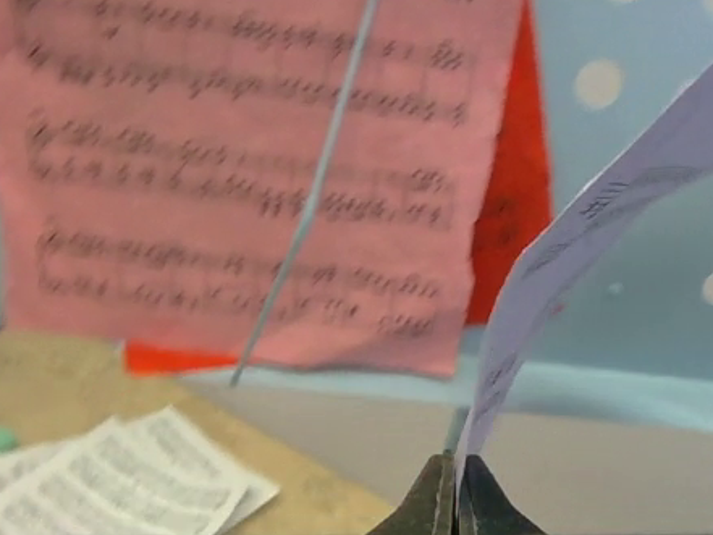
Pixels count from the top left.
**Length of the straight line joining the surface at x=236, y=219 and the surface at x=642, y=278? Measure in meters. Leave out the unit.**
0.187

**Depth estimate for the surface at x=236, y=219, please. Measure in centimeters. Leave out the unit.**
31.7

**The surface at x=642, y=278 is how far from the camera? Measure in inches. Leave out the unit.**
12.4

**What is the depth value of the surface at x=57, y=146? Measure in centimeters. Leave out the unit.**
31.2

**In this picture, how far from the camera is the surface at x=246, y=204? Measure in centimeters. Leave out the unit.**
31.4

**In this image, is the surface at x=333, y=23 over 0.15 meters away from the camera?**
yes

